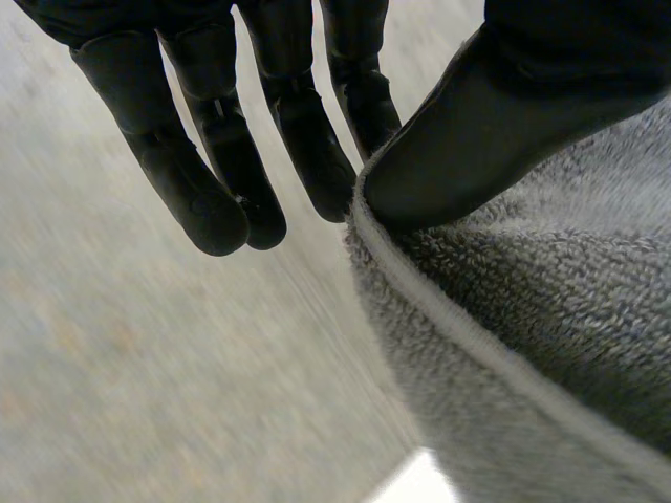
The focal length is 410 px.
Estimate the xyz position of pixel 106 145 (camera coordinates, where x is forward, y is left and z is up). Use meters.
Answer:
(0.589, 0.332, 0.159)

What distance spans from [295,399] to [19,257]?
418 millimetres

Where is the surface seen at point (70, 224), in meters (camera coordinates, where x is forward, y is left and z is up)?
(0.556, 0.362, 0.041)

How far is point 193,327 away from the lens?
583 mm

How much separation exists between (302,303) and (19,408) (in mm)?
382

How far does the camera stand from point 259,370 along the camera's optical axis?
0.602m

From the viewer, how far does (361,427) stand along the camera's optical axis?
25.02 inches

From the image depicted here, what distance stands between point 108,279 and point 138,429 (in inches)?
8.04

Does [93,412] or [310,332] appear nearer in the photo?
[93,412]

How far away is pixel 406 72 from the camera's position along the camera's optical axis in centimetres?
80.3

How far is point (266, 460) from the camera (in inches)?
22.90

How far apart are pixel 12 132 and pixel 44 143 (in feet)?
0.130

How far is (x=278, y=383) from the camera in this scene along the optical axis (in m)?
0.607

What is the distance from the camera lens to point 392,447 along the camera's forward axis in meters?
0.645

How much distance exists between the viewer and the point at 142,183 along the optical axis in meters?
0.596

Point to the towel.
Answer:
[544,313]
